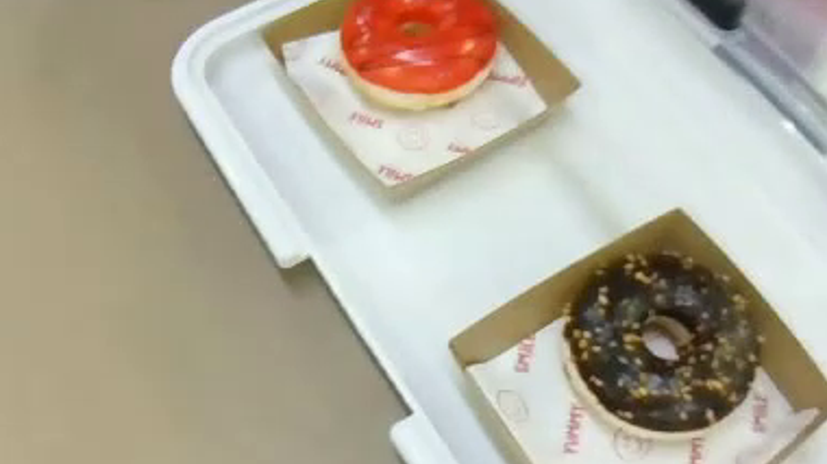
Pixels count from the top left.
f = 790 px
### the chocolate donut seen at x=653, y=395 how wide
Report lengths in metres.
about 0.090 metres

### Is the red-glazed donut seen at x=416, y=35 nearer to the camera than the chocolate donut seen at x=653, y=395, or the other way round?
the chocolate donut

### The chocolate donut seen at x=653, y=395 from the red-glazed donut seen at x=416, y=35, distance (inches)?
about 9.9 inches

